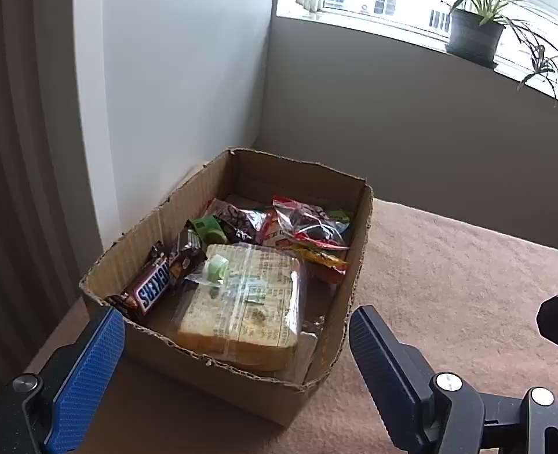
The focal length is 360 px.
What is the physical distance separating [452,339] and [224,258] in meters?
0.223

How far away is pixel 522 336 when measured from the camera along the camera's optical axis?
0.303 m

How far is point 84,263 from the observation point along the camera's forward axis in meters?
0.313

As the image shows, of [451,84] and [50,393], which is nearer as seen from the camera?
[50,393]

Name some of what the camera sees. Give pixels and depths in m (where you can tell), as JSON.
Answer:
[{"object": "potted plant", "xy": [478, 30], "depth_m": 0.643}, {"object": "cardboard box", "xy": [339, 288]}]

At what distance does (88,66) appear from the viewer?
20.9 cm

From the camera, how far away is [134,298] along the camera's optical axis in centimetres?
24.2

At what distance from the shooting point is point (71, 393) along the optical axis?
6.7cm

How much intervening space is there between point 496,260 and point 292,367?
31.9 centimetres

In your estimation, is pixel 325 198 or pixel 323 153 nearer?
pixel 325 198

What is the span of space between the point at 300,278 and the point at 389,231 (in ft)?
0.595

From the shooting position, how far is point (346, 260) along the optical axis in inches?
12.77

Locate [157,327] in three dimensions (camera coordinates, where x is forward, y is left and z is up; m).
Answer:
(0.257, 0.092, -0.078)

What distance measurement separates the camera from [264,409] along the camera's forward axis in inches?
7.87

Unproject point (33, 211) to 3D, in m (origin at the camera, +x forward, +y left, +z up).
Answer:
(0.291, 0.240, 0.014)

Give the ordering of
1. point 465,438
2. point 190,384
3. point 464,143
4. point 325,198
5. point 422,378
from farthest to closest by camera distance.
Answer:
1. point 464,143
2. point 325,198
3. point 190,384
4. point 422,378
5. point 465,438

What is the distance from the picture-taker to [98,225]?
27.7 cm

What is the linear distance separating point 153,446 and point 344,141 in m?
0.806
